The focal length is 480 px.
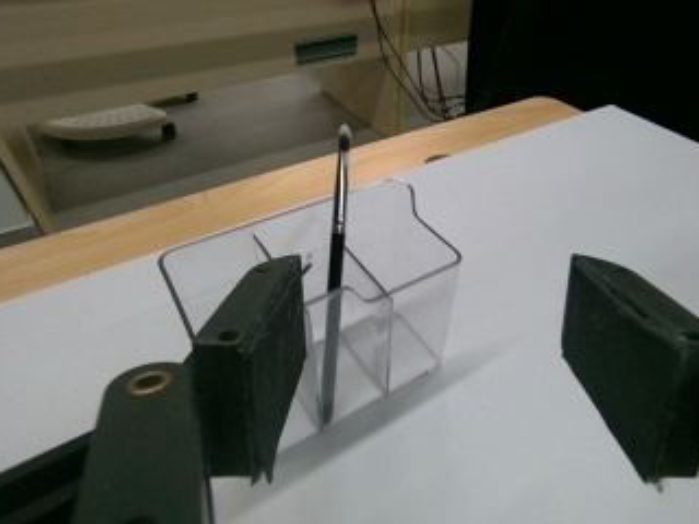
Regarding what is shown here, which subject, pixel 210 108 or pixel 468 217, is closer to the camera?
pixel 468 217

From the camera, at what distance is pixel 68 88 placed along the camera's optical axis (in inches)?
47.26

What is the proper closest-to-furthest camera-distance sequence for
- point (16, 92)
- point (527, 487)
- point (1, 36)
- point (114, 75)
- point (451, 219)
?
point (527, 487), point (451, 219), point (1, 36), point (16, 92), point (114, 75)

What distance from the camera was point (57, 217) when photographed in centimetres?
146.4

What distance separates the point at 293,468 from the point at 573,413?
6.13 inches

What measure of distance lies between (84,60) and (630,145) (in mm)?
1216

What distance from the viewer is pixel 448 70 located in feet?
6.406

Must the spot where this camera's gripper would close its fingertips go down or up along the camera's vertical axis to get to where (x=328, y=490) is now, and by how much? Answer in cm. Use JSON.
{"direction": "down", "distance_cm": 10.4}

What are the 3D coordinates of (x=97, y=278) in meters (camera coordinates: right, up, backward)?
(-0.179, -0.012, -0.351)

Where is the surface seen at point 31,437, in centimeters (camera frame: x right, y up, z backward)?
(-16.6, -9.2, -26.0)

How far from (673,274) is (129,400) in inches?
15.28

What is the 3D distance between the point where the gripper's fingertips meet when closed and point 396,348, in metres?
0.135

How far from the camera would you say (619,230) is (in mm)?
382

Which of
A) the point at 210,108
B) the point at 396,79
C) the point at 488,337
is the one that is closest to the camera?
the point at 488,337

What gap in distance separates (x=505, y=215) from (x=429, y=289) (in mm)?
206

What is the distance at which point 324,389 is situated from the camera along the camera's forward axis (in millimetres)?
230

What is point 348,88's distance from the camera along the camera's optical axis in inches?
76.45

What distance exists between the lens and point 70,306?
329mm

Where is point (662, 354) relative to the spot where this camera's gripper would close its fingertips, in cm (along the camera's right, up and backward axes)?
(2.8, -0.6, 4.6)

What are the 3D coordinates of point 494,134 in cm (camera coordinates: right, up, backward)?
(17.4, 15.3, -55.5)

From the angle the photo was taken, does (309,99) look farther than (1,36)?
Yes

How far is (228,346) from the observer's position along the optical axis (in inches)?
2.74

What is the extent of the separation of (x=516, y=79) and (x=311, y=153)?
74.1 cm

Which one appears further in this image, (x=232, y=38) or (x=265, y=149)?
(x=265, y=149)

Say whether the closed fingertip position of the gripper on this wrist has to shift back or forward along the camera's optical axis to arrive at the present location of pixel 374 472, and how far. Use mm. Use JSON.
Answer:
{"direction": "forward", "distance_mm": 125}

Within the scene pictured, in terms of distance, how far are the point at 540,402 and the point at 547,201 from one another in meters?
0.214

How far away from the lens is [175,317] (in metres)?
0.320
